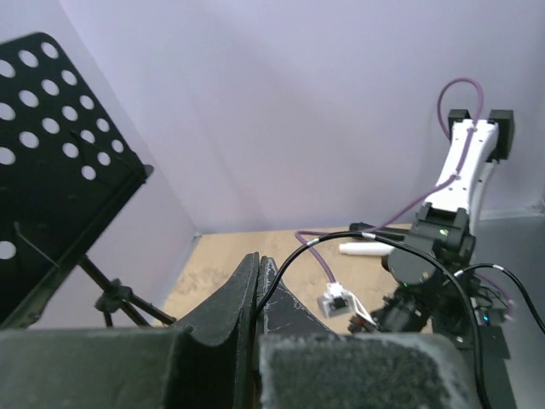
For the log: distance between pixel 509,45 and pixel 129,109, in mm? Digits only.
915
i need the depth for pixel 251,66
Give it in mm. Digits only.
769
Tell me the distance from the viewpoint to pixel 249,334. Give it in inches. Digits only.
3.0
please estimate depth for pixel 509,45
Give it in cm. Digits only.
62.4
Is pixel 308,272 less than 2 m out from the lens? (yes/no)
yes
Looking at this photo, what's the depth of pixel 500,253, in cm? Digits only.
75.5
